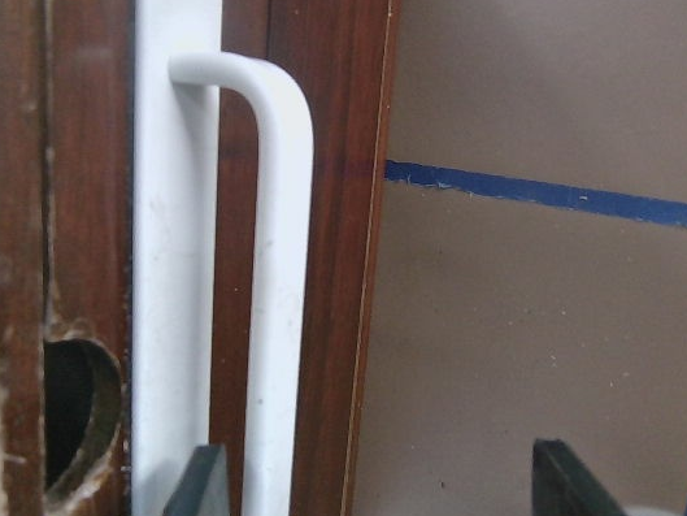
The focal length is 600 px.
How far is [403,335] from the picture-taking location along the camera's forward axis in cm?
30.0

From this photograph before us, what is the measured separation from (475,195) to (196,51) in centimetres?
16.9

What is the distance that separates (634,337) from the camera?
0.257 metres

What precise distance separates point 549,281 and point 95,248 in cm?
20.1

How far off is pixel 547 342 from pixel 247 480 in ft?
0.559

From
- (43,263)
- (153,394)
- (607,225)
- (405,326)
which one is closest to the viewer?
(43,263)

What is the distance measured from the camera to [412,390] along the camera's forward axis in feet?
0.994

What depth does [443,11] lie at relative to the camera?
267mm

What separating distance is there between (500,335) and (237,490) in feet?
0.473

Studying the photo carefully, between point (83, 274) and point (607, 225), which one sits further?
point (607, 225)

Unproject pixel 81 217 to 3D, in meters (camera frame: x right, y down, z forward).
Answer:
(-0.054, -0.008, 0.123)

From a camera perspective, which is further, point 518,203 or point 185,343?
point 518,203

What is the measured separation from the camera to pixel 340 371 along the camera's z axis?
281 mm

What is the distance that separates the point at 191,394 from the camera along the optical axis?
161mm

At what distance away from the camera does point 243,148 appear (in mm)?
171

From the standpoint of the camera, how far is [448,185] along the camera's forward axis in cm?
27.9

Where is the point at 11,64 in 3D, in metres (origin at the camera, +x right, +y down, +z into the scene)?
(-0.058, -0.034, 0.103)

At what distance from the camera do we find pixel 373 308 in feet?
1.001

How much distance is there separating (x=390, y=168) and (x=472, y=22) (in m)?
0.074

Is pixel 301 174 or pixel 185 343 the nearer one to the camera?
pixel 301 174

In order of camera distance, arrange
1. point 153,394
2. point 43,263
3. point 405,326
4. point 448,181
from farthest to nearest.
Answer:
1. point 405,326
2. point 448,181
3. point 153,394
4. point 43,263

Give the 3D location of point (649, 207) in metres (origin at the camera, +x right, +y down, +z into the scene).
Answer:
(0.124, -0.021, 0.247)

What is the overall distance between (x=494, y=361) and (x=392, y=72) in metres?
0.143
